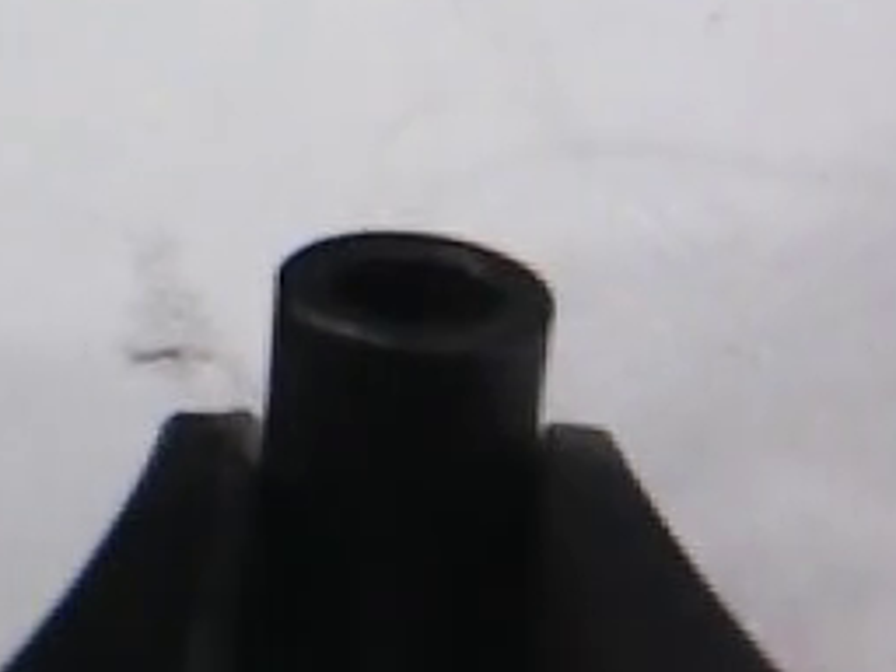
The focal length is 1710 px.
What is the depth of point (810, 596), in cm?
26.6
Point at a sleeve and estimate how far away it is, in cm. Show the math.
Location: (404, 505)
Edge pixels: (254, 513), (533, 538)
Apparent size = √((533 - 254)² + (538 - 513)²) = 280 px
Actual size ≈ 1.7 cm
Depth = focal length × actual size / apparent size = 1710 × 1.7 / 280 = 10.4 cm
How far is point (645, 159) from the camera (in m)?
0.365
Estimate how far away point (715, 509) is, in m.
0.287
